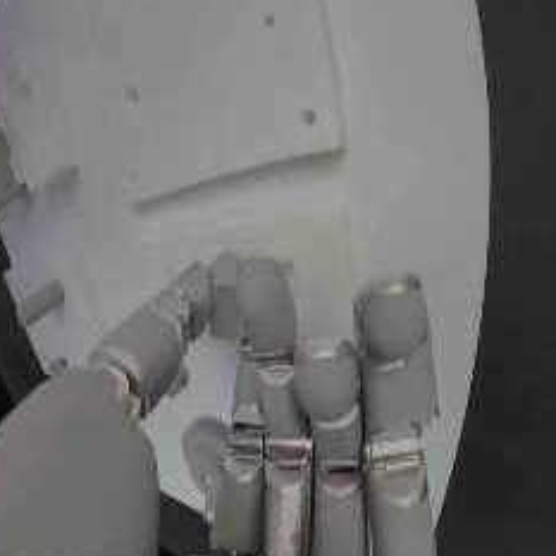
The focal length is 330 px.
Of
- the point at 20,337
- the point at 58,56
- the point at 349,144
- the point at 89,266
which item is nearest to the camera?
the point at 349,144

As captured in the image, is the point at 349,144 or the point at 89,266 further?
the point at 89,266

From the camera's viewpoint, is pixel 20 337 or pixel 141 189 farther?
pixel 20 337

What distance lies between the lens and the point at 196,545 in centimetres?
29.2

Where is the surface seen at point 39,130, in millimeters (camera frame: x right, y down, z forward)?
(-136, -81, 157)

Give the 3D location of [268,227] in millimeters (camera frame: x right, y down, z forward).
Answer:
(-4, -16, 131)

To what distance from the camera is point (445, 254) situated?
0.116 meters

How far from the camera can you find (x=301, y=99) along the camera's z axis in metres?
0.111

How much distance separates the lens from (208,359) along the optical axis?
0.595 feet

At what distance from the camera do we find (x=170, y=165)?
140mm

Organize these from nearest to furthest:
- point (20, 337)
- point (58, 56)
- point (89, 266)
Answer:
point (58, 56), point (89, 266), point (20, 337)

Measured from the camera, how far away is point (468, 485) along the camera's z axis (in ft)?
0.456

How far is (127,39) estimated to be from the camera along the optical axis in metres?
0.127

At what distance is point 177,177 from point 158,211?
0.027 metres

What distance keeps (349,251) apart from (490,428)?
92 mm

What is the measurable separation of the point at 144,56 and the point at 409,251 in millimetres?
126

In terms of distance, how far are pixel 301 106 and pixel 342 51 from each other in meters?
0.022

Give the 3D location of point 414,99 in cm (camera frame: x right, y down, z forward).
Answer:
(4.7, -5.0, 10.4)

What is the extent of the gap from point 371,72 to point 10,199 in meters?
0.239

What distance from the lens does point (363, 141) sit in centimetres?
11.5

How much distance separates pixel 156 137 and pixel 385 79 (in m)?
0.095

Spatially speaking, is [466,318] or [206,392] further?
[206,392]

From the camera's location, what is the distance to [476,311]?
116 millimetres
